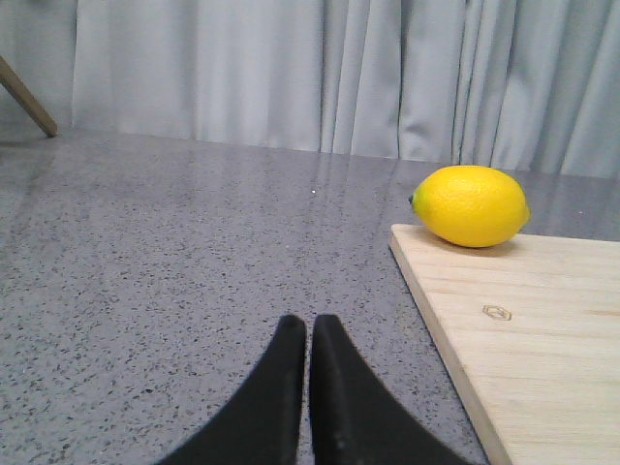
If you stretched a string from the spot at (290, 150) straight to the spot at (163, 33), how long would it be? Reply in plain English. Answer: The distance separating the spot at (290, 150) and the spot at (163, 33) is roughly 23.9 cm.
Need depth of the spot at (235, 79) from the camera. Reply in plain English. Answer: In camera coordinates, the spot at (235, 79) has a depth of 70.1 cm.
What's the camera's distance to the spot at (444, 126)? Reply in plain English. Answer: The distance between the lens and the spot at (444, 126) is 71.9 cm.
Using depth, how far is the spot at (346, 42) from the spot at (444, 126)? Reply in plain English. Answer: The segment joining the spot at (346, 42) and the spot at (444, 126) has a length of 19.2 cm.
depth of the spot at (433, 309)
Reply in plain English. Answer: By my estimate, the spot at (433, 309) is 29.2 cm from the camera.
